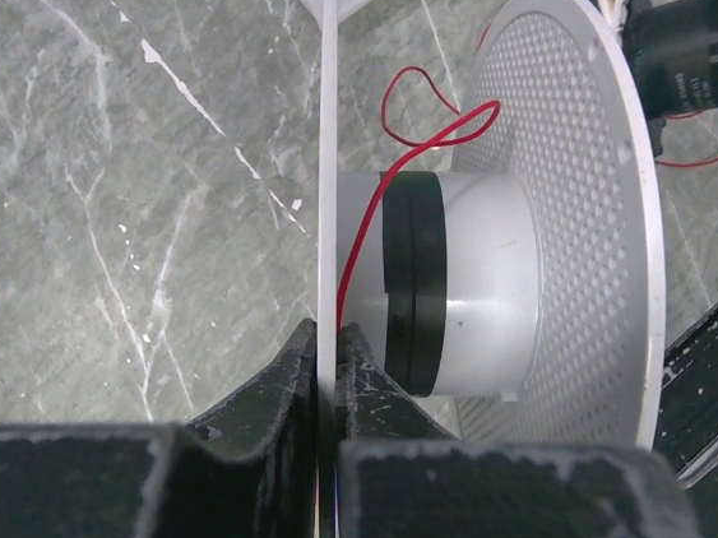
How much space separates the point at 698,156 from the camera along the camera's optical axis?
414 mm

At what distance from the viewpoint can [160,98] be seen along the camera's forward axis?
41.3 centimetres

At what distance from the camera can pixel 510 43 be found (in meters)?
0.18

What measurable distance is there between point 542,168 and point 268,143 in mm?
288

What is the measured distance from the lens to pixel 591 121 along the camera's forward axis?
0.13 metres

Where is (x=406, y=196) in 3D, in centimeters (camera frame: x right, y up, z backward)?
(1.4, 2.2, -16.4)

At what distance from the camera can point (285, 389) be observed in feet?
0.31

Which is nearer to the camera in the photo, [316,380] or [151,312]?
[316,380]

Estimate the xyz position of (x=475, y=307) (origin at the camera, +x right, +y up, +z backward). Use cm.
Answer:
(3.4, -1.1, -16.1)

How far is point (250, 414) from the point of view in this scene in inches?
3.25

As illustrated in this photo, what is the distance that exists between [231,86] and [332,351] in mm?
358

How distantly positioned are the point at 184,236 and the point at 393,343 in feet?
0.92

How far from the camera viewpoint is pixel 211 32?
1.374ft

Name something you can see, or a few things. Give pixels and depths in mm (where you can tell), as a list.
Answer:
- black-banded hub (481,284): 160 mm
- thin red cable (392,170)

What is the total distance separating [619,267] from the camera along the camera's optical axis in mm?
120

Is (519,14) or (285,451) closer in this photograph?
(285,451)

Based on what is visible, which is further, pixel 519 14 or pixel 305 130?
pixel 305 130

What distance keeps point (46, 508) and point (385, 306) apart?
0.13 metres
